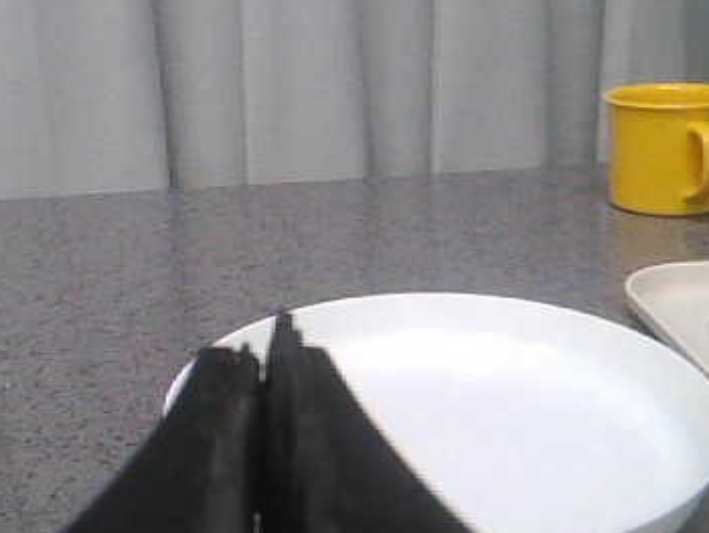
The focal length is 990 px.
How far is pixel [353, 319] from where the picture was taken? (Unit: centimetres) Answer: Roughly 43.4 cm from the viewpoint.
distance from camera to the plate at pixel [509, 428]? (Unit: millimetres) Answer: Close to 368 mm.
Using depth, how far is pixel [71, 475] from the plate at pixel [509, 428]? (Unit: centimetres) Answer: About 15.6 cm.
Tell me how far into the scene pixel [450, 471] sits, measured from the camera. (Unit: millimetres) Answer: 343 mm from the camera.
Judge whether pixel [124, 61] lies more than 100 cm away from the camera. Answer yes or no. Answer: no
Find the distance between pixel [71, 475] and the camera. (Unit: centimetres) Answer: Maybe 34.6 cm.
